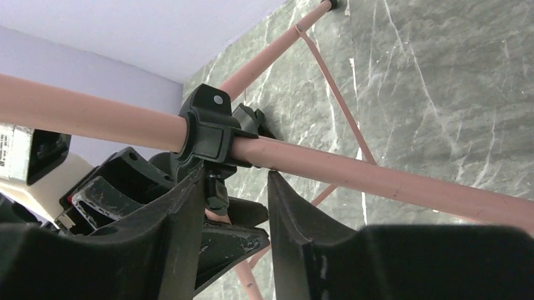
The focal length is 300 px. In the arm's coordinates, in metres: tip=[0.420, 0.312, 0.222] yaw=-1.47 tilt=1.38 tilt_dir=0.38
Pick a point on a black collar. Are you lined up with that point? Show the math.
Black collar: at (210, 132)
Spot straight below the gripper: (435, 207)
Offset right in the image ≈ -0.002 m
Offset up in the image ≈ 0.020 m
Image right, in the arm's axes = (cos(yaw), sin(yaw)) = (cos(-1.47), sin(-1.47)) = (0.101, -0.995)
Image up, in the arm's axes = (-sin(yaw), cos(yaw)) = (0.995, 0.101)
Move = offset right * image right + offset up * image up = -0.002 * (0.101, -0.995) + 0.020 * (0.995, 0.101) = (0.020, 0.004) m
Target = tip + move = (0.420, 0.312) + (0.020, 0.004) = (0.440, 0.316) m
Length of the move = sqrt(0.020^2 + 0.004^2) = 0.02040 m
Lined up (within 0.02 m)? 0.02040 >= 0.02, so no
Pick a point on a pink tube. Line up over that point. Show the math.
Pink tube: at (364, 178)
Spot straight below the gripper: (435, 207)
Offset right in the image ≈ 0.035 m (measured in the arm's xy plane; from this camera angle, the point appears left of the landing spot)
Offset up in the image ≈ -0.001 m
Image right, in the arm's axes = (cos(yaw), sin(yaw)) = (cos(-1.47), sin(-1.47)) = (0.101, -0.995)
Image up, in the arm's axes = (-sin(yaw), cos(yaw)) = (0.995, 0.101)
Move = offset right * image right + offset up * image up = 0.035 * (0.101, -0.995) + (-0.001) * (0.995, 0.101) = (0.003, -0.035) m
Target = tip + move = (0.420, 0.312) + (0.003, -0.035) = (0.423, 0.277) m
Length of the move = sqrt(0.003^2 + (-0.035)^2) = 0.035 m
Lined up before moving (within 0.02 m)? 0.035 >= 0.02, so no
